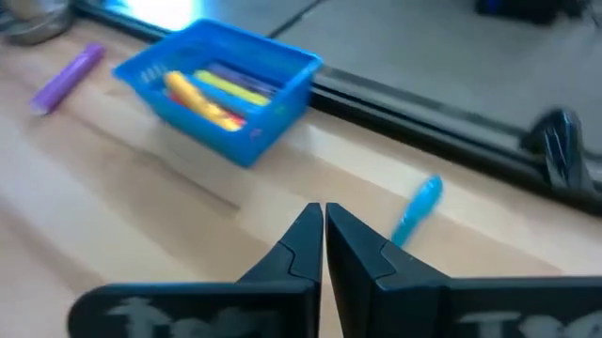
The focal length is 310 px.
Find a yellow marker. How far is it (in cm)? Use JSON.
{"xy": [203, 75], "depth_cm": 32.1}
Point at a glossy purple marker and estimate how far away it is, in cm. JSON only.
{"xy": [57, 88], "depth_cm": 33.2}
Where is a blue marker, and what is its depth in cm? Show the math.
Position in the image: (427, 196)
Endpoints: (408, 204), (427, 216)
Span in pixels = √((427 - 408)² + (216 - 204)²) = 22 px
Actual span ≈ 1.6 cm
Depth = focal length · actual span / span in pixels = 310 · 1.6 / 22 = 22.5 cm
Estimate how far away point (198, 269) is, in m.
0.222
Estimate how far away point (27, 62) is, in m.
0.392
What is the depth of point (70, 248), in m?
0.236
